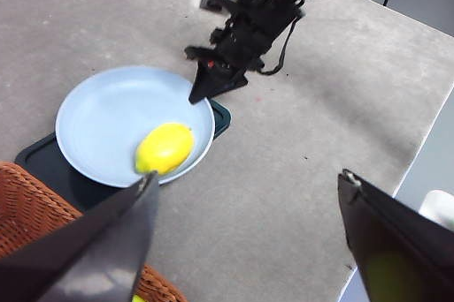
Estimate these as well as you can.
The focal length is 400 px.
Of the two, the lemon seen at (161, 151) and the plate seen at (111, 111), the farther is the plate.
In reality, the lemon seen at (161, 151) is 8.2 cm wide.
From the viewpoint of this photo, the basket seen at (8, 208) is 46.3 cm away.
